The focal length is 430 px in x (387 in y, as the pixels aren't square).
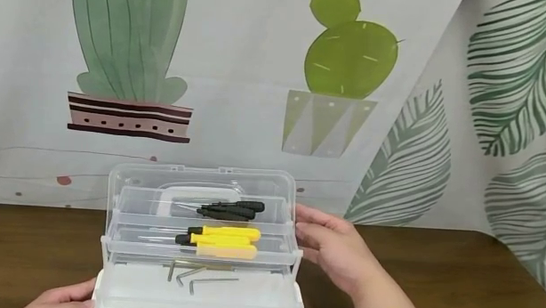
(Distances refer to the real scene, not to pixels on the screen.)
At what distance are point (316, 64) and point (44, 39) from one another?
1.216 ft

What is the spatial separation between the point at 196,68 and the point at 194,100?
5.5 cm

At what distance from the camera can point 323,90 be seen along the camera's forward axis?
63.6cm

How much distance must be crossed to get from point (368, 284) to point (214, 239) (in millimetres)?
186

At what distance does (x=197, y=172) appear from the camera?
0.625 m

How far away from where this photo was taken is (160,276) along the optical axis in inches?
22.45

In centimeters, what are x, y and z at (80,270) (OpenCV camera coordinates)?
(-29.5, 20.1, 60.9)

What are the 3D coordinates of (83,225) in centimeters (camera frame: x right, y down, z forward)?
(-33.2, 13.9, 69.8)

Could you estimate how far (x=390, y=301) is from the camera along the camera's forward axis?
1.671 feet

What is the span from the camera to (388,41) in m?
0.603

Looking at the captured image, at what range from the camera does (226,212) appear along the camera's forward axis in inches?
22.30

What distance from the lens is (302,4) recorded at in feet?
1.837

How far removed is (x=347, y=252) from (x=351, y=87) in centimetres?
25.6

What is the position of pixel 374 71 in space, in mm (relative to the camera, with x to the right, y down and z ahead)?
(132, -124, 626)

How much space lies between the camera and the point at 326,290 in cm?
67.5

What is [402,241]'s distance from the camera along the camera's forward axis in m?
0.776
